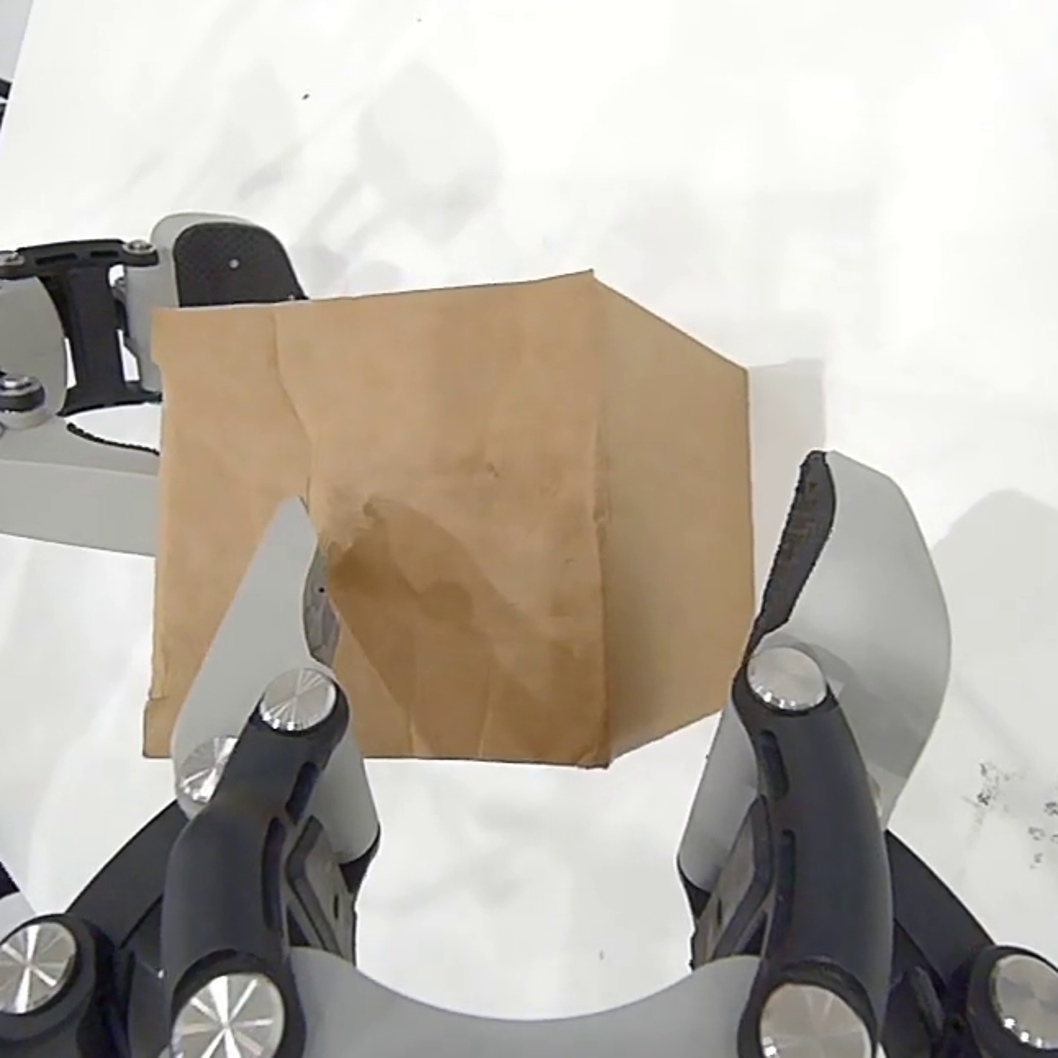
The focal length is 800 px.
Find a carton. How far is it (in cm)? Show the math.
Pixel: (470, 475)
Endpoints: (450, 759), (461, 288)
Span in pixels = √((461 - 450)² + (759 - 288)²) = 471 px
True span ≈ 7.5 cm
Distance from the camera = focal length × true span / span in pixels = 800 × 7.5 / 471 = 12.7 cm
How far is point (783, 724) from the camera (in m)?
0.07
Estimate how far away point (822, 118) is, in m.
0.19
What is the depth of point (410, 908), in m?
0.25
